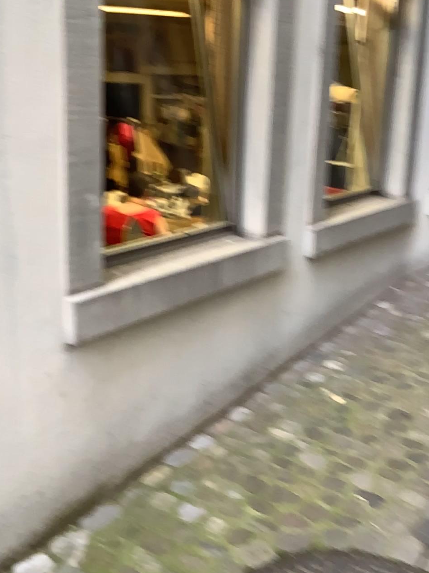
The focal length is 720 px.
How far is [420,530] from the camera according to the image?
7.46ft

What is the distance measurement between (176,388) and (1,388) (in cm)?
76

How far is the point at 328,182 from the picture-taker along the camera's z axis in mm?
3164

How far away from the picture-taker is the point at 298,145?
284 cm

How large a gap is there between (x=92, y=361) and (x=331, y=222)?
56.9 inches

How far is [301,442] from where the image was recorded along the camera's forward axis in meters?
2.72

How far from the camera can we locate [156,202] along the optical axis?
4.43 meters

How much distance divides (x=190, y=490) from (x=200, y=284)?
2.25 feet

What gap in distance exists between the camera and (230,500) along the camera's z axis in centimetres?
242

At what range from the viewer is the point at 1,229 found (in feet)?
6.00

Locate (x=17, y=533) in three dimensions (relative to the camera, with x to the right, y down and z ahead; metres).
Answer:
(-0.55, 0.69, 2.08)

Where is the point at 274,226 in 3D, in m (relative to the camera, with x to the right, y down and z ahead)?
(0.24, -0.24, 2.91)

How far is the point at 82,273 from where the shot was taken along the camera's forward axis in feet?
6.81

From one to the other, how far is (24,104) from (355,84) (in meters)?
1.87

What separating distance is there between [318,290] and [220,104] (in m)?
0.93

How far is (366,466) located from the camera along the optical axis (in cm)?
259

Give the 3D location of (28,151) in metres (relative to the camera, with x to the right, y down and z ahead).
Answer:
(-0.48, -0.35, 1.85)

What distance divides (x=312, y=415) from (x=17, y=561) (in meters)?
1.26
